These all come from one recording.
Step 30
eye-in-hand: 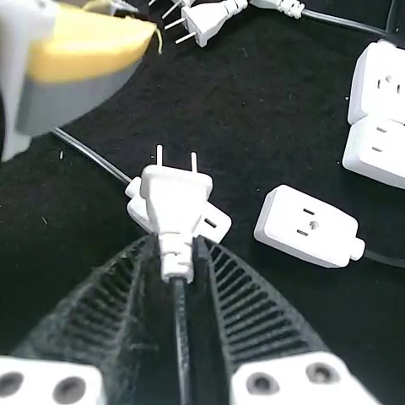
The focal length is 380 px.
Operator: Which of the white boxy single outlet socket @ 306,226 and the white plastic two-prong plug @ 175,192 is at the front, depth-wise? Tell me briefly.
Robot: The white plastic two-prong plug is closer.
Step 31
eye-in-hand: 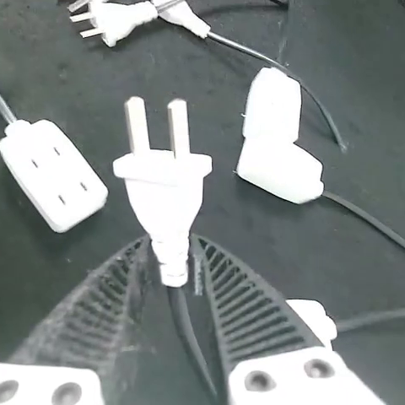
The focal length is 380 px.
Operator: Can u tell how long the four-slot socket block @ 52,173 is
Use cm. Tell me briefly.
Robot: around 5.9 cm
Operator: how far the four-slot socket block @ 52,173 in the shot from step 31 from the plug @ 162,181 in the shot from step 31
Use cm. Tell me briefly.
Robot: Just about 9.7 cm.
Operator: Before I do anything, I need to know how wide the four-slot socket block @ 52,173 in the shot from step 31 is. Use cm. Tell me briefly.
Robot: 3.2 cm or so.
